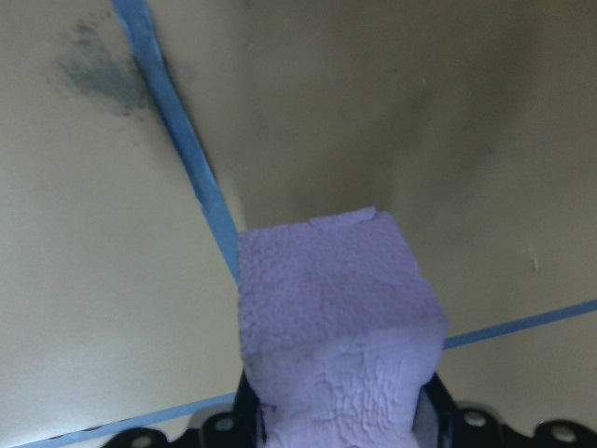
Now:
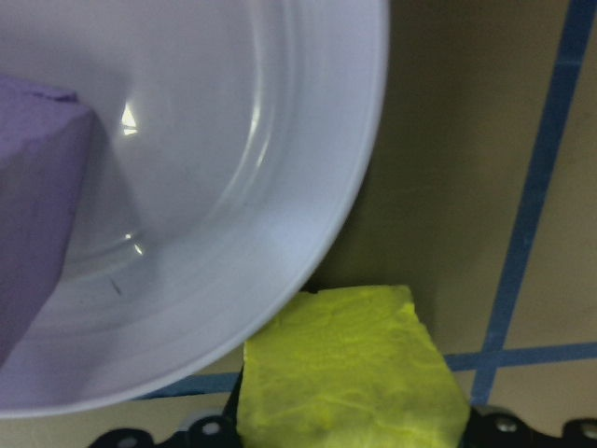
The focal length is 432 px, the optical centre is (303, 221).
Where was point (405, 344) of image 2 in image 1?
moved
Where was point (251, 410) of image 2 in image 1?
moved
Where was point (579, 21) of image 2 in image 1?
out of view
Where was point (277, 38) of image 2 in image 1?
out of view
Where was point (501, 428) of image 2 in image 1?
on the gripper
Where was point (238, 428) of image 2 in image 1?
on the gripper
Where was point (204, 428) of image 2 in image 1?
on the gripper
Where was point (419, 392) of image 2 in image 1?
moved
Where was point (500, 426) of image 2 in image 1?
on the gripper
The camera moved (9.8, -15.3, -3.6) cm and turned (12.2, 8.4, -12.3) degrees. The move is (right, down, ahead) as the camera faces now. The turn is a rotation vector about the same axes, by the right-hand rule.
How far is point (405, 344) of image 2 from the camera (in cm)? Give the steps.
In image 1: it moved, so can't triangulate
Depth ≈ 13.0 cm
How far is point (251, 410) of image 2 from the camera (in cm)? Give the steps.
In image 1: it moved, so can't triangulate
Depth ≈ 11.1 cm
